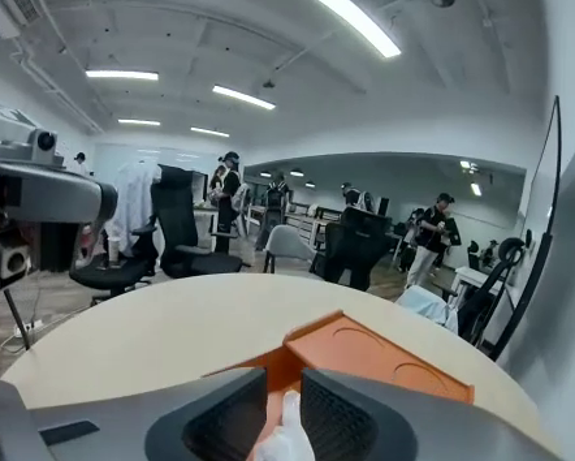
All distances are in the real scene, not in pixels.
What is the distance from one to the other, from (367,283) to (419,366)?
153.7cm

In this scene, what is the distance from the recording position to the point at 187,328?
0.323 meters

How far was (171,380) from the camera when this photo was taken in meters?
0.204

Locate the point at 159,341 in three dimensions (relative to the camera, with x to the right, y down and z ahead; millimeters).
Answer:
(-228, 186, 270)

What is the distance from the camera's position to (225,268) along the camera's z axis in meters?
1.438

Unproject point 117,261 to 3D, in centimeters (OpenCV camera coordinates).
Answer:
(-126.6, 17.5, 117.8)

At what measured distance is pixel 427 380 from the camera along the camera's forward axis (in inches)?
7.15

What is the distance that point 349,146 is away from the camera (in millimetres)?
3757

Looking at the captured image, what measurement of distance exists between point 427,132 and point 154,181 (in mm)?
3488

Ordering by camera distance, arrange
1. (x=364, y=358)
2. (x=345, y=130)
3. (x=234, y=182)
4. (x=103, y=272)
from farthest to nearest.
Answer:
(x=345, y=130) → (x=234, y=182) → (x=103, y=272) → (x=364, y=358)

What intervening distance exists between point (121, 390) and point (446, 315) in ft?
4.724

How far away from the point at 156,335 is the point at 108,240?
1.329 m

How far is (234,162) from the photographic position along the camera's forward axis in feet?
9.057

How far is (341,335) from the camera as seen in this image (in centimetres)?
26.6

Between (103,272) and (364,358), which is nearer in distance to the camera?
(364,358)

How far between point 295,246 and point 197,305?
1.436 meters

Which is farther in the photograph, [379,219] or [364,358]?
[379,219]

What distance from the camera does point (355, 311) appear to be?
0.511 m

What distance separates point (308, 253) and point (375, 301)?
122.1cm

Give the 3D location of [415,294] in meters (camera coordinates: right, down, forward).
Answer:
(0.808, 0.374, 1.056)

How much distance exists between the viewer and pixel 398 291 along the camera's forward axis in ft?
10.023

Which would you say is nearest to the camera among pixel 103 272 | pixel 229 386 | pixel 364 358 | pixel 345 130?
pixel 229 386

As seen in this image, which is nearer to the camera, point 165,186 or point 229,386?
point 229,386
